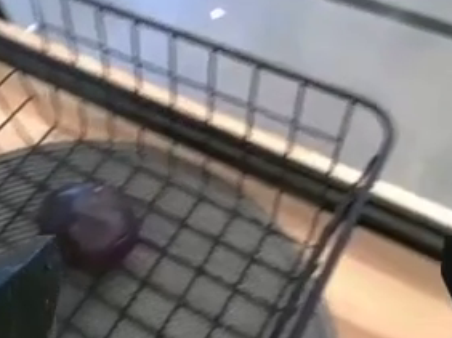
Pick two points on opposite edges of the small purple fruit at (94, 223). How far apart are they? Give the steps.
True size ≈ 6.3 cm
Edge pixels: (63, 186), (124, 258)
Apparent size = √((124 − 63)² + (258 − 186)²) = 94 px
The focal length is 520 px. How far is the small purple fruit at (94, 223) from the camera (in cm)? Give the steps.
Distance = focal length × true size ÷ apparent size = 520 × 6.3 ÷ 94 = 34.9 cm
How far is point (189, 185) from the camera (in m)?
0.400
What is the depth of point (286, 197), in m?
0.390
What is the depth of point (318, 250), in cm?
35.3
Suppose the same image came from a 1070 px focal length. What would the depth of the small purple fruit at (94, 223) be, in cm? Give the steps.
Distance = focal length × true size ÷ apparent size = 1070 × 6.3 ÷ 94 = 71.7 cm
